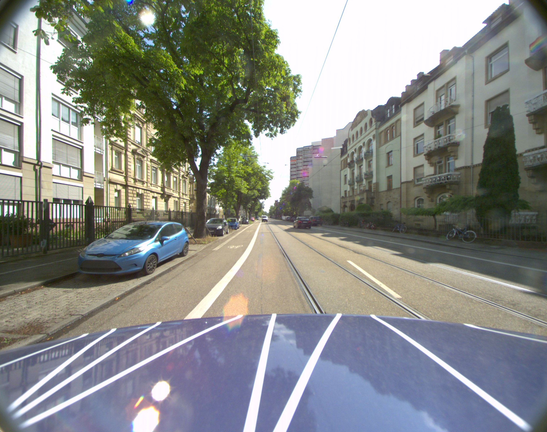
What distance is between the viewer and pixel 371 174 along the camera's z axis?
106 ft

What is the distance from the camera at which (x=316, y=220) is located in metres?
31.8

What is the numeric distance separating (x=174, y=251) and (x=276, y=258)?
3764 millimetres

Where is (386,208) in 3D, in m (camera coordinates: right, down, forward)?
(16.43, -1.44, 28.31)

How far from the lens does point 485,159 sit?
35.6 ft

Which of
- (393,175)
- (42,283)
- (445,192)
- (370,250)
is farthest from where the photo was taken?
(393,175)

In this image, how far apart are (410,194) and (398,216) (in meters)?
3.37

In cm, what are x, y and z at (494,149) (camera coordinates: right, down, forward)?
(1198, -374, 1048)

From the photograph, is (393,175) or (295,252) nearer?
(295,252)

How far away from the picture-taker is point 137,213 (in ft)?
41.0

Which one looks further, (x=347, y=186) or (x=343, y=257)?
(x=347, y=186)

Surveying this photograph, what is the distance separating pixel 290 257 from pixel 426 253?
243 inches

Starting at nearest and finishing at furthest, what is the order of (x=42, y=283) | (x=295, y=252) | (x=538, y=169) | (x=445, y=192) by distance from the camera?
1. (x=42, y=283)
2. (x=295, y=252)
3. (x=538, y=169)
4. (x=445, y=192)

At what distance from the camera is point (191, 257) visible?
8410 millimetres

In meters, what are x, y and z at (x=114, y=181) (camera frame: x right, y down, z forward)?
(-14.89, -3.42, 17.90)

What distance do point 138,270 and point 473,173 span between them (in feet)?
79.3

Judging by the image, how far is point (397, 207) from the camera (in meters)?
25.7

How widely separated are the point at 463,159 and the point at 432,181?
2.72 meters

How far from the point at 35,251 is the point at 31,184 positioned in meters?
6.68

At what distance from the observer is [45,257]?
23.5ft

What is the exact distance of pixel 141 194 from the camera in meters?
21.8

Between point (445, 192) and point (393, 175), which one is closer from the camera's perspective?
point (445, 192)

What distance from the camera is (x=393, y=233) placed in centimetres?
1713
